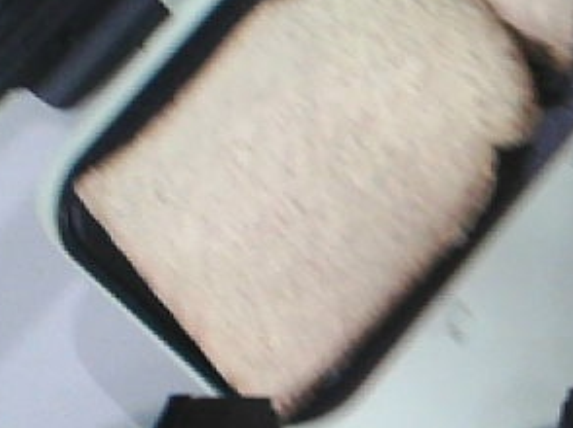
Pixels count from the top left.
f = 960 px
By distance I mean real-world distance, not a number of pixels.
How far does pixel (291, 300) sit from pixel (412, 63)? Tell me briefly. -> Roughly 79 millimetres.
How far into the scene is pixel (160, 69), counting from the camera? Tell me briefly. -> It's about 346 millimetres away.
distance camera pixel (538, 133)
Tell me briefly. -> Looks like 286 millimetres.
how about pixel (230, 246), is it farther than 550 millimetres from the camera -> nope
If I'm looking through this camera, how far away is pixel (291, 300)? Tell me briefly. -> 285 millimetres, roughly.
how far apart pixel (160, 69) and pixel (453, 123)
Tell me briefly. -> Best guess: 118 millimetres.
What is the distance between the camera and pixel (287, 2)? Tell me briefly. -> Looks like 306 millimetres.
